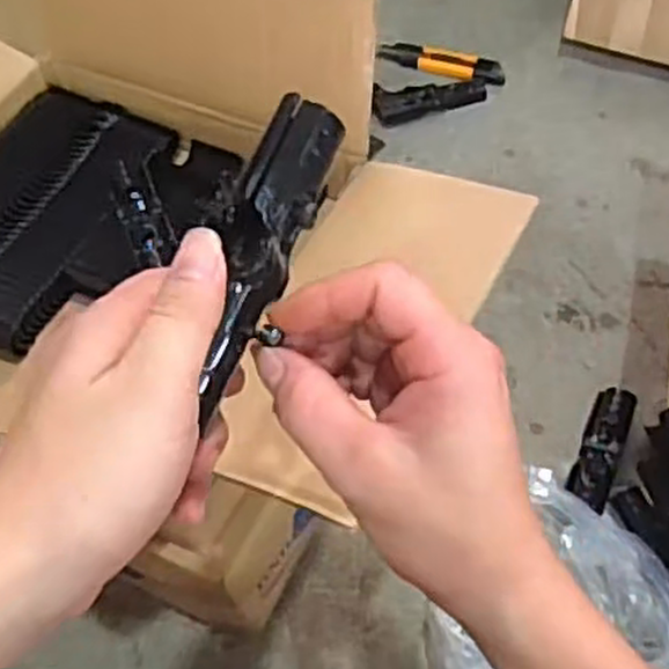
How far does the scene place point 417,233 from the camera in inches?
23.99

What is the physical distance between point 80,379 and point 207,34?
441mm

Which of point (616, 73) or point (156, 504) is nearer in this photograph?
point (156, 504)

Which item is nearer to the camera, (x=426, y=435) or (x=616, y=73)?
(x=426, y=435)

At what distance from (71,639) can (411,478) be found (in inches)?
22.07

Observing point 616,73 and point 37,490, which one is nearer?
point 37,490

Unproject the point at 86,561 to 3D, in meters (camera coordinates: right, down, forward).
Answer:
(-0.068, 0.062, 0.260)

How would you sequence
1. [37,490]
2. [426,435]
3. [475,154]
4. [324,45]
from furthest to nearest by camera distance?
[475,154]
[324,45]
[426,435]
[37,490]

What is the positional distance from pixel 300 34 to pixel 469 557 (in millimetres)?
431

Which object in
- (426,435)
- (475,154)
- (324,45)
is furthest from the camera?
(475,154)

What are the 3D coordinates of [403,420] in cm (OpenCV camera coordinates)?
(2.3, 2.8, 30.4)

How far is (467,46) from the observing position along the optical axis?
1093 millimetres

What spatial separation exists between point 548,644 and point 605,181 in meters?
0.775

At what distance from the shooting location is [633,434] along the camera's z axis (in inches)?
32.04

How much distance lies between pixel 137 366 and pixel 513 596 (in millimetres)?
143

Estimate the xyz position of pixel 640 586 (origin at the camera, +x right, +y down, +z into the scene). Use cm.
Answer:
(24.3, 19.8, 71.3)

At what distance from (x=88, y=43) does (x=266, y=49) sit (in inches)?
7.03

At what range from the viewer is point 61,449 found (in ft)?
0.872

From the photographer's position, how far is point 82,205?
0.708 meters

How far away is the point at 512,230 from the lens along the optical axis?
590mm

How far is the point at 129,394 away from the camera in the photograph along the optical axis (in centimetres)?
26.9

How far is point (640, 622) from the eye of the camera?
70.9 cm

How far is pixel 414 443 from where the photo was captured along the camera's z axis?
299 millimetres
